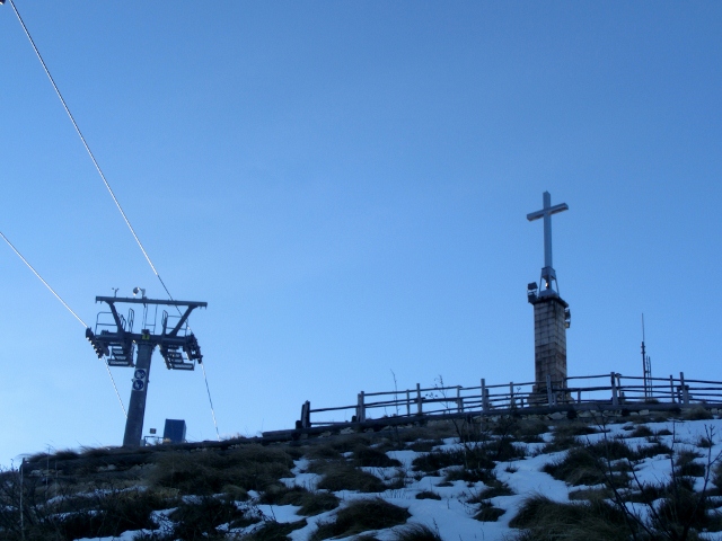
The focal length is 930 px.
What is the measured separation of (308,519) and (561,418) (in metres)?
11.5

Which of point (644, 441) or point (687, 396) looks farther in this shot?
point (687, 396)

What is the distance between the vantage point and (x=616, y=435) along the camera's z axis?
725 inches

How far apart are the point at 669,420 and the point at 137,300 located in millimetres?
20098

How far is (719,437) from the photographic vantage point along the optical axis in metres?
17.2

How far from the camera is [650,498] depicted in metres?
11.8

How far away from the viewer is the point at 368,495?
14.0 metres

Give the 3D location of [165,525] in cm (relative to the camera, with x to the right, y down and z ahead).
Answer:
(-276, 361, 1307)

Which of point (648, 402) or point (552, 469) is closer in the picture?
point (552, 469)

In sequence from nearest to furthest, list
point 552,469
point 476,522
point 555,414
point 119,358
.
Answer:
1. point 476,522
2. point 552,469
3. point 555,414
4. point 119,358

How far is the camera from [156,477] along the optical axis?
16328mm

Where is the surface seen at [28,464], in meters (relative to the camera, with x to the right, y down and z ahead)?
(-7.50, 4.39, 20.91)

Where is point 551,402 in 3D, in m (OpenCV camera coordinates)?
(4.98, 3.47, 24.27)

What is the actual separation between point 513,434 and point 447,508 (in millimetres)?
7082

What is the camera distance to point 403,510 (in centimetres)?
1259

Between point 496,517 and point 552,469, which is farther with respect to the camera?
point 552,469

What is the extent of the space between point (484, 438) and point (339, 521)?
243 inches

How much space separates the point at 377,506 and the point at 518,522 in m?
1.92

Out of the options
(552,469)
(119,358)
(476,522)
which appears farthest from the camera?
(119,358)

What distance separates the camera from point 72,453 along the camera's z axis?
2302 centimetres

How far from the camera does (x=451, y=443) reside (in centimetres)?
1894

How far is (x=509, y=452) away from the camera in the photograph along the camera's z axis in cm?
1675

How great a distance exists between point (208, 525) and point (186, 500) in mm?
1569
